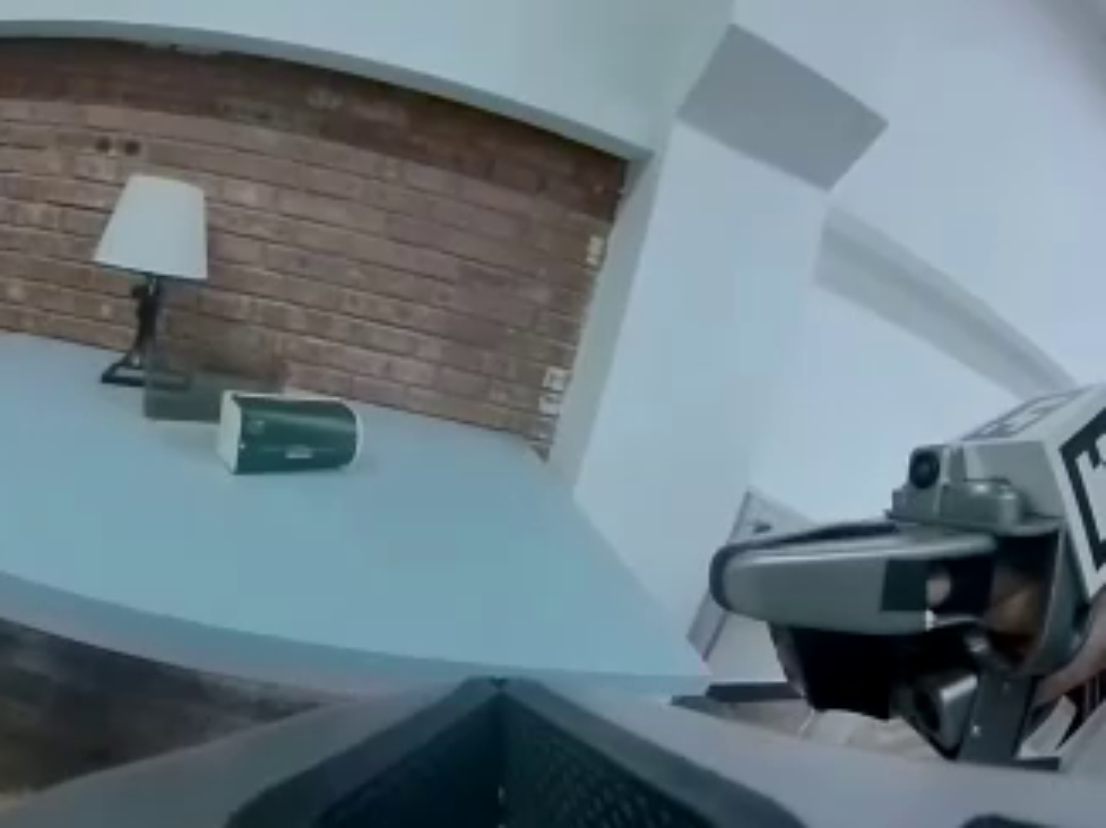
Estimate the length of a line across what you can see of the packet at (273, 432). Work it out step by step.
Physical size ~ 17.4 cm
Opposite edges: (218, 432), (357, 432)
Size in pixels = 357 - 218 = 139 px
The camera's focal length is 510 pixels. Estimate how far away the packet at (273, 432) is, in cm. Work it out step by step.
Distance from the camera = focal length * physical size / size in pixels = 510 * 17.4 / 139 = 63.8 cm
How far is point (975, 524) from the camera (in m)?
0.16
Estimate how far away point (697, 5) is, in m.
0.82
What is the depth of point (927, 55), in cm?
99.3
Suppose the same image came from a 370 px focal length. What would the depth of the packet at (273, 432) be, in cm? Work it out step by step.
Distance from the camera = focal length * physical size / size in pixels = 370 * 17.4 / 139 = 46.3 cm
